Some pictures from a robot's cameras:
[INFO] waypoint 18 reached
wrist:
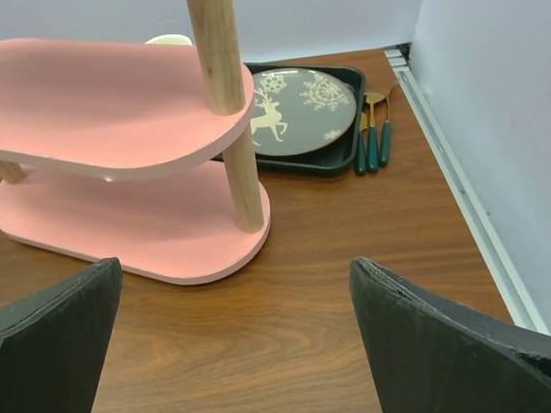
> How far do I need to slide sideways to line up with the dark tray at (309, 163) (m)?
0.099 m to the right
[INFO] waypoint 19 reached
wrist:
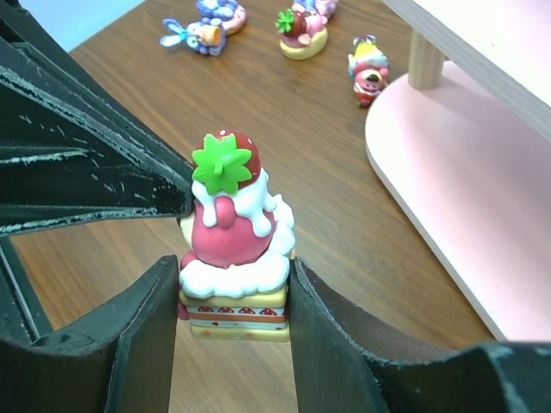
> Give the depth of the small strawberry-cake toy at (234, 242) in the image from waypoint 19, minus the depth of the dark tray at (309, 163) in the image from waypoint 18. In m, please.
-0.408 m
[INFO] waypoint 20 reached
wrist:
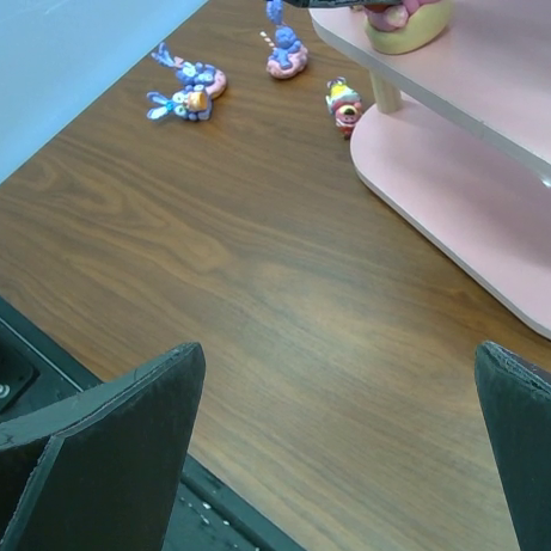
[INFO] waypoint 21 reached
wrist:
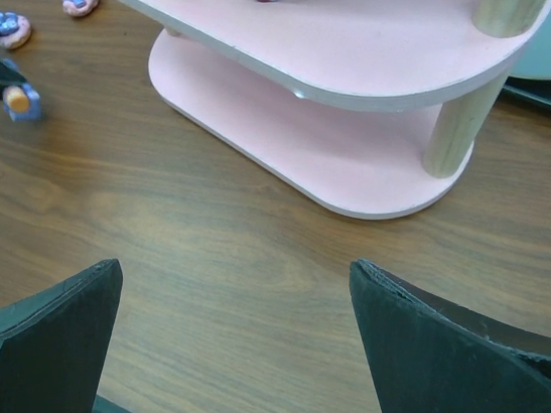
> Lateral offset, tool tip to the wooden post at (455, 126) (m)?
0.159 m to the right
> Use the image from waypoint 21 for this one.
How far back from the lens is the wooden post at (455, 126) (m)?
0.284 m
